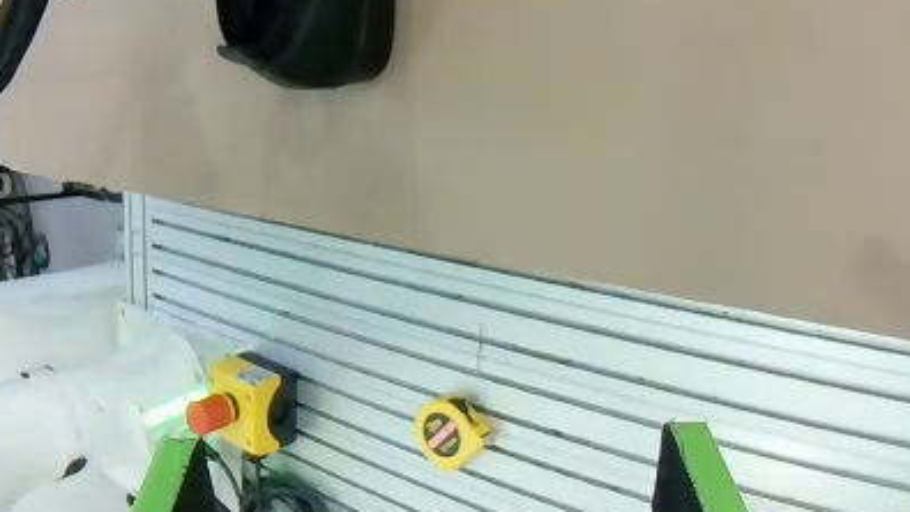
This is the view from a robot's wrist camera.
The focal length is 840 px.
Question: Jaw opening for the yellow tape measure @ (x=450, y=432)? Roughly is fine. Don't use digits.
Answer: six centimetres

